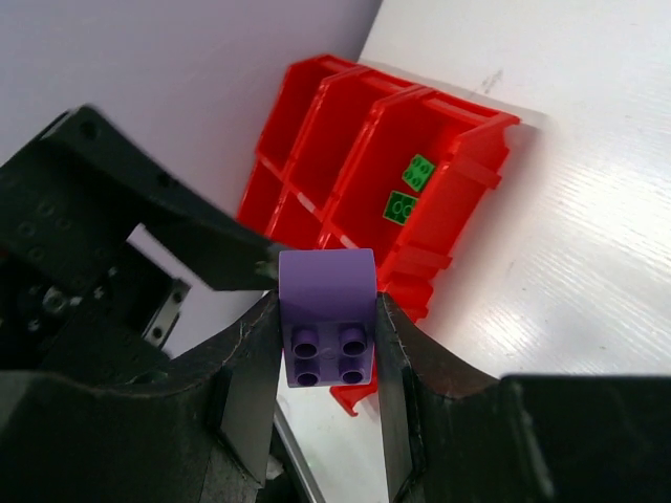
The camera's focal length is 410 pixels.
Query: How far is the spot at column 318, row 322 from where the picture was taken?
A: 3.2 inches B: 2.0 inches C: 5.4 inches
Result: C
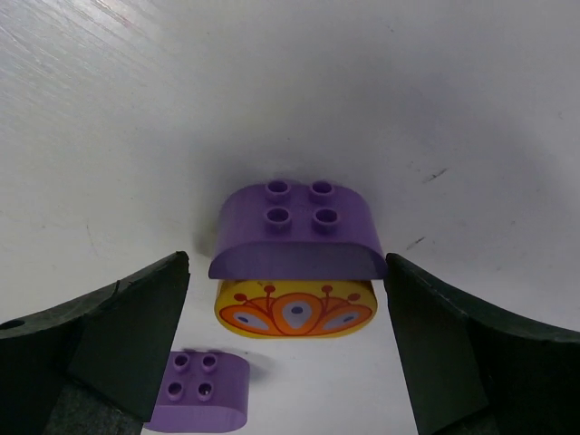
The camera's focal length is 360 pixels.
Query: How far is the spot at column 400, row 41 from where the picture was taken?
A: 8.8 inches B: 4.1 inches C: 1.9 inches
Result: B
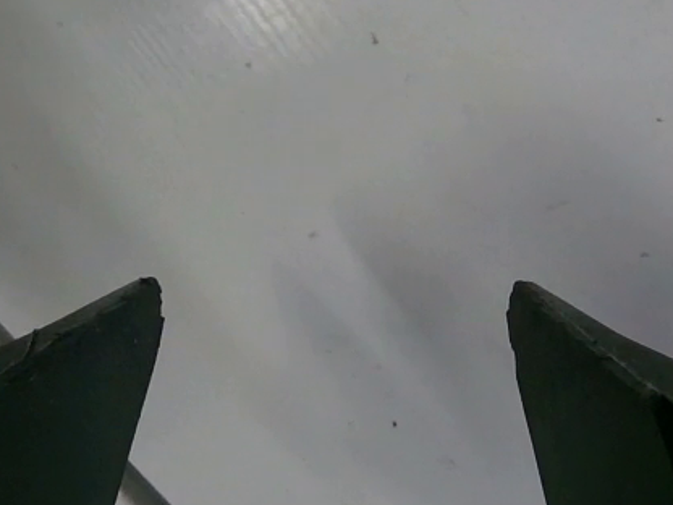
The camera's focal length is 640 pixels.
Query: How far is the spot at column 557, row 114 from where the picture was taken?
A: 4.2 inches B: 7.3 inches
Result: B
